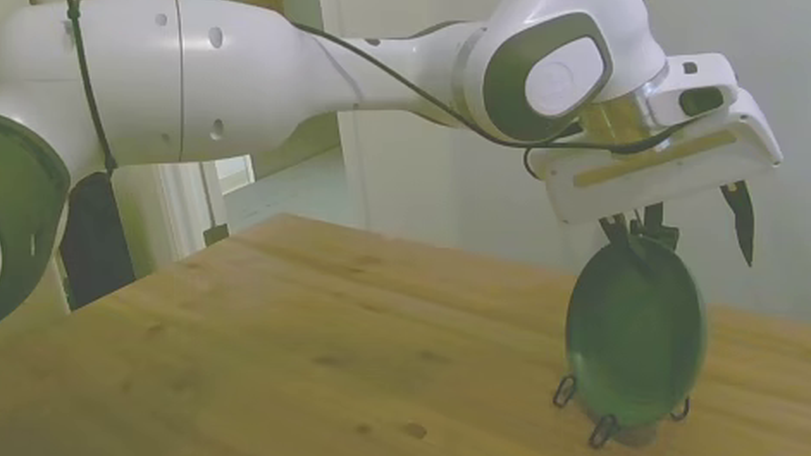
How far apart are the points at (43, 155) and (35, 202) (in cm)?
2.7
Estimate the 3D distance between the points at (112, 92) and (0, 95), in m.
0.059
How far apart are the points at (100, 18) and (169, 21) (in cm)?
3.8
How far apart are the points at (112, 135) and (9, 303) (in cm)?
10.7
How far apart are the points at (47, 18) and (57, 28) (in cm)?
1.1
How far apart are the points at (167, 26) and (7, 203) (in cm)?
13.3
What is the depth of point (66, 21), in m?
0.392
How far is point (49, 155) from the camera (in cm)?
36.6
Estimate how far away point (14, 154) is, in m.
0.353
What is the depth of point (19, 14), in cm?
39.4
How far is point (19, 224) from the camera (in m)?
0.341
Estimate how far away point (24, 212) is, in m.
0.344
